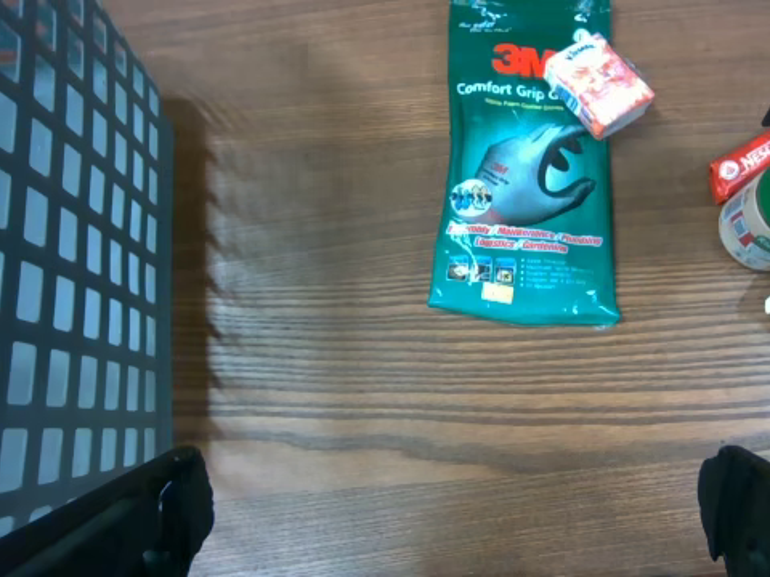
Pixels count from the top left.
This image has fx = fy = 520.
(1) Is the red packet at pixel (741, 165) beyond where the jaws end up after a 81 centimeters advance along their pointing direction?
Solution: no
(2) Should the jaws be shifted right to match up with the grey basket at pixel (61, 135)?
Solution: no
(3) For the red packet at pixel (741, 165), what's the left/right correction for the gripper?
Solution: 21.7 centimeters to the right
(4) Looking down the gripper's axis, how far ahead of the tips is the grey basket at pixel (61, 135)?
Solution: approximately 20.1 centimeters
